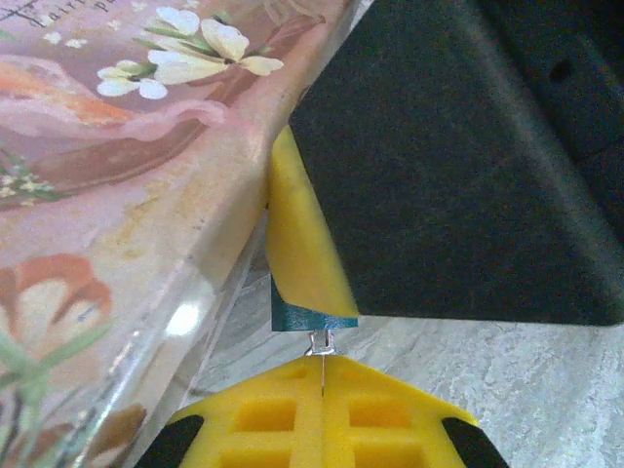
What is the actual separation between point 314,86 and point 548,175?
0.037 metres

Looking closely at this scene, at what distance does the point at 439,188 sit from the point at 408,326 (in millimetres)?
115

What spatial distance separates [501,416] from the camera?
0.141 meters

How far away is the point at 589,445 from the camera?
0.143 m

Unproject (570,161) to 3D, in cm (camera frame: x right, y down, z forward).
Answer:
(2.8, -0.8, 4.2)

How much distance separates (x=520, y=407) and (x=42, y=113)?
0.172 m

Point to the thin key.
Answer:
(321, 343)

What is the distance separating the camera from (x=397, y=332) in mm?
151

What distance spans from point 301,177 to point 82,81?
0.146 feet

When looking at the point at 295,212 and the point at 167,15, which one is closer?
the point at 295,212

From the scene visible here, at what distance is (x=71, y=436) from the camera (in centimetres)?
4.3

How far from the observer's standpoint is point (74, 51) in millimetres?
72

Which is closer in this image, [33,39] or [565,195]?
[565,195]

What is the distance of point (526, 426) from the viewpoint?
14.2cm

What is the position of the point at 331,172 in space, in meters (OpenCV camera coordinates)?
(0.002, -0.010, 0.060)

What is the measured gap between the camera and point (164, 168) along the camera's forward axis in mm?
63

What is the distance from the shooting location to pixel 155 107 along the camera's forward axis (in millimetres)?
70
